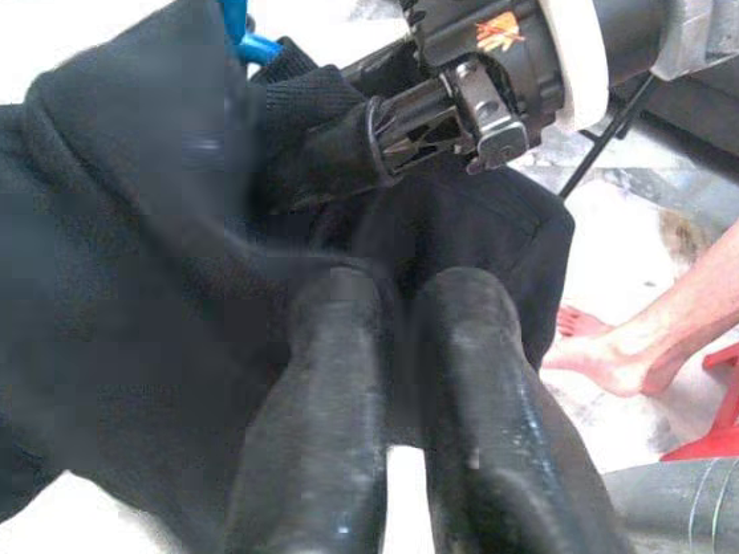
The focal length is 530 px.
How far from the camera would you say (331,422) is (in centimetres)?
5.8

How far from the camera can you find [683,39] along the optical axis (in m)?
0.145

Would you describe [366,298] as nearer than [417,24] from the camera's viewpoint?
Yes

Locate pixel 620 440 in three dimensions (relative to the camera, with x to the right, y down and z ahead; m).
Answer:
(0.403, 0.264, 0.860)

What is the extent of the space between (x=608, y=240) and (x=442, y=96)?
1.039 m

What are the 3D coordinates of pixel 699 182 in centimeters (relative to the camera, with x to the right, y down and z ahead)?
(75.6, -21.7, 123.4)

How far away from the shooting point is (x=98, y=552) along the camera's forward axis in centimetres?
67.0

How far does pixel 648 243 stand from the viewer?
109.5 centimetres

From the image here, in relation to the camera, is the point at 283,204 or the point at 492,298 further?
the point at 283,204

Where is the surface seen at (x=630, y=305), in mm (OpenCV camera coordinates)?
(486, 53, 1001)

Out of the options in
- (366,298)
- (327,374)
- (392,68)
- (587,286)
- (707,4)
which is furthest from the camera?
(587,286)

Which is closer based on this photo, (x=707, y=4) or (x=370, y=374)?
(x=370, y=374)

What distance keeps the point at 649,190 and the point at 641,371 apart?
532mm

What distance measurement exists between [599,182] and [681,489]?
92.8 centimetres

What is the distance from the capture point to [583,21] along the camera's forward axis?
0.139m

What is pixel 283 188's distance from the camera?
0.543 ft

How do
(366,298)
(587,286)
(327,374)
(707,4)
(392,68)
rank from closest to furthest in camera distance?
(327,374), (366,298), (707,4), (392,68), (587,286)

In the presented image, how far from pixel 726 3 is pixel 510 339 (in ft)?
0.412

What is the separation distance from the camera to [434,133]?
15.4 cm

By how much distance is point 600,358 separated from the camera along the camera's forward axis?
846 mm

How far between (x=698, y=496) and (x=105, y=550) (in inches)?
26.67

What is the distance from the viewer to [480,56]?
0.146m

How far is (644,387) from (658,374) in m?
0.034
